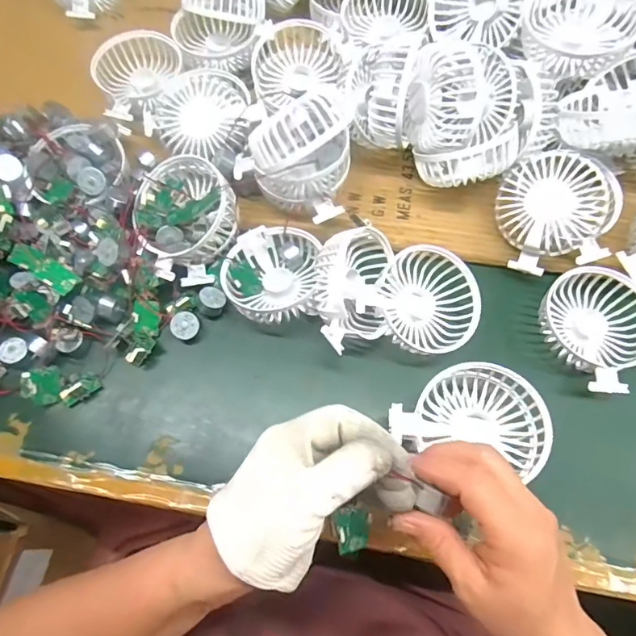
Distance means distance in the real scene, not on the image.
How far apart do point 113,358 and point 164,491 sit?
0.390 feet

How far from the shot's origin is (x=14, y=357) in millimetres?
386

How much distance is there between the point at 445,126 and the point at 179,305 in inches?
10.74

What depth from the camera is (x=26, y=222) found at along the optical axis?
1.358 feet

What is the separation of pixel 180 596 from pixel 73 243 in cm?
30.4

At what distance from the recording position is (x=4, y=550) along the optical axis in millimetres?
432

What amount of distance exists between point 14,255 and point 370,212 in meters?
0.322

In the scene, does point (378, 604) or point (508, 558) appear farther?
point (378, 604)

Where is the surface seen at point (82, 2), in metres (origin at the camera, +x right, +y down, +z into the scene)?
(-0.264, -0.354, 0.524)

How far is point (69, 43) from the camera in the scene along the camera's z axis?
0.517 metres

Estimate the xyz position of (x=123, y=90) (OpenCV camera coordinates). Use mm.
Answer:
(-198, -232, 477)

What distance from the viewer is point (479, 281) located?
16.69 inches

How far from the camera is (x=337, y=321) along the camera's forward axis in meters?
0.358

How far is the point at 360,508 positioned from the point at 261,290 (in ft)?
0.675

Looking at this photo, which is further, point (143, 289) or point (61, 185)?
point (61, 185)

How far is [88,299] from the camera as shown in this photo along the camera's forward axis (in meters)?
0.400

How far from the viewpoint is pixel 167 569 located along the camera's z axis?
0.245 metres

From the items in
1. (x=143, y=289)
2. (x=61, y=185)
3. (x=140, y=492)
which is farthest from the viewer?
(x=61, y=185)

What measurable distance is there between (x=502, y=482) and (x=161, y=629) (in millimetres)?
202

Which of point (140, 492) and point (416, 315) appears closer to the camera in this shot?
point (140, 492)

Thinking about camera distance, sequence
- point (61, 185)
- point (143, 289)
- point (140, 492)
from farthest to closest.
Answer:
1. point (61, 185)
2. point (143, 289)
3. point (140, 492)

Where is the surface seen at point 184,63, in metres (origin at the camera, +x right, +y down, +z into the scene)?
(-0.137, -0.262, 0.480)

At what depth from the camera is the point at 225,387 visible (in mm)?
393
